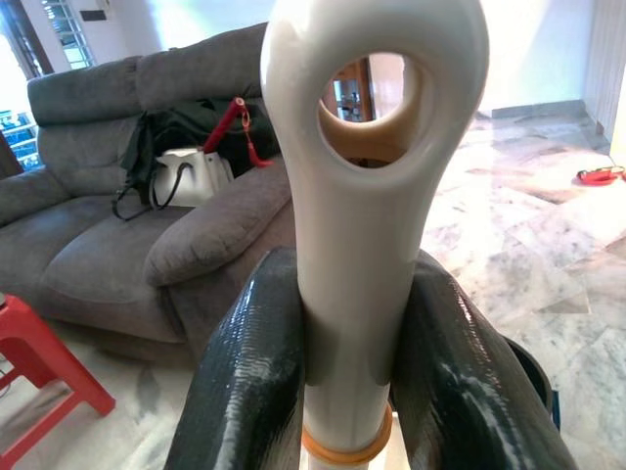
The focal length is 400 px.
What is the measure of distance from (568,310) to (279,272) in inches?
51.37

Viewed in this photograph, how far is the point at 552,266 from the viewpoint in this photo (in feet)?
4.32

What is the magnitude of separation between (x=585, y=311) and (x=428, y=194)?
1313 millimetres

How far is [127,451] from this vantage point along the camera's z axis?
1.02m

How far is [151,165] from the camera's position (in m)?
1.22

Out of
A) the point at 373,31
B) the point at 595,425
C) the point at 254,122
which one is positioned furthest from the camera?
the point at 254,122

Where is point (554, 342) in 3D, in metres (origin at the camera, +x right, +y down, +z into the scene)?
(0.632, 0.289, 1.050)

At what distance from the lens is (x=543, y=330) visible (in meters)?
1.09

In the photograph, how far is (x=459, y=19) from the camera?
0.06 m

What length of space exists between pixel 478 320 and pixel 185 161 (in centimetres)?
119.7

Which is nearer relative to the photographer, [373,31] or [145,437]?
[373,31]

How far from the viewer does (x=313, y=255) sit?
6.4cm

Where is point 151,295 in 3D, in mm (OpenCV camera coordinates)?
(-387, 145, 930)

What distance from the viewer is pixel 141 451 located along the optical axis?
1.01m

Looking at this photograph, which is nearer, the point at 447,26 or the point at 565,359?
the point at 447,26

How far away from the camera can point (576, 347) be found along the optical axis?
1.02m

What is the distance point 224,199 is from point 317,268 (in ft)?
3.02

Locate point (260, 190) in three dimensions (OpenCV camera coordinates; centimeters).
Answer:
(-13.7, -10.6, 98.2)

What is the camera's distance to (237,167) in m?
1.22

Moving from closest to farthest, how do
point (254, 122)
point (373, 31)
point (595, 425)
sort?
1. point (373, 31)
2. point (595, 425)
3. point (254, 122)

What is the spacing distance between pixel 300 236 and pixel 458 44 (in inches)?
1.51

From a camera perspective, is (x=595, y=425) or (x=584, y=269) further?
(x=584, y=269)
